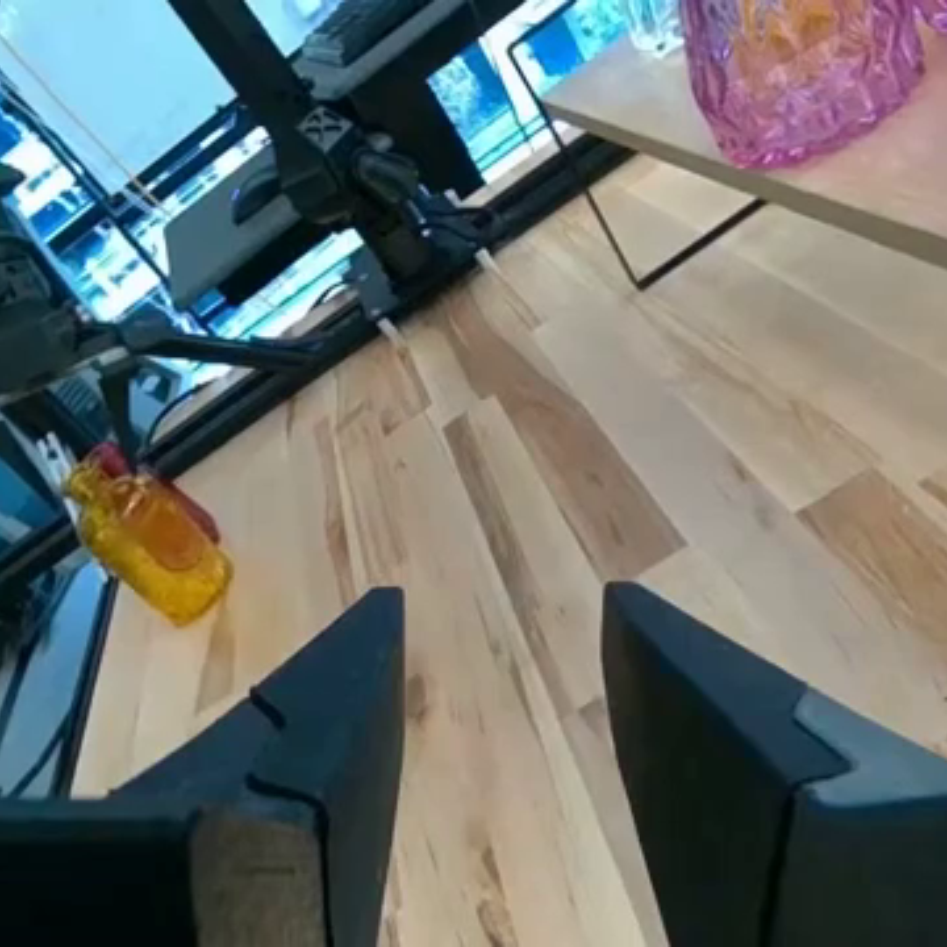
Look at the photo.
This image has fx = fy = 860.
Would the pink vase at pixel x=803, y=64 be on the right or left hand side of a person facing the camera head-on?
Answer:
left
Between saying the pink vase is on the photo's right and saying it is on the photo's left, which is the mistake, the first or the second?
Answer:
the second
